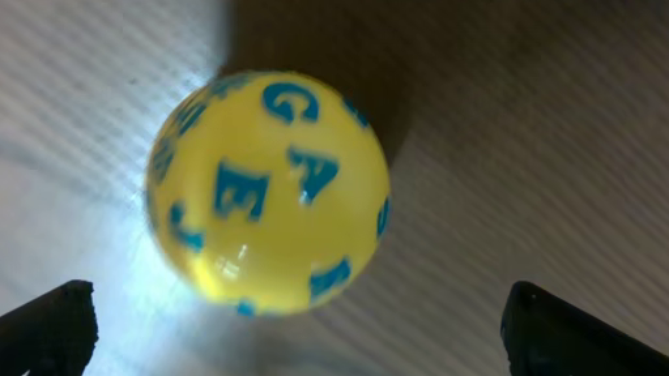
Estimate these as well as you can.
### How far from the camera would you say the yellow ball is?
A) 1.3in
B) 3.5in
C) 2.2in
B) 3.5in

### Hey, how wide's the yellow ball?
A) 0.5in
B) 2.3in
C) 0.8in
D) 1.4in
B) 2.3in

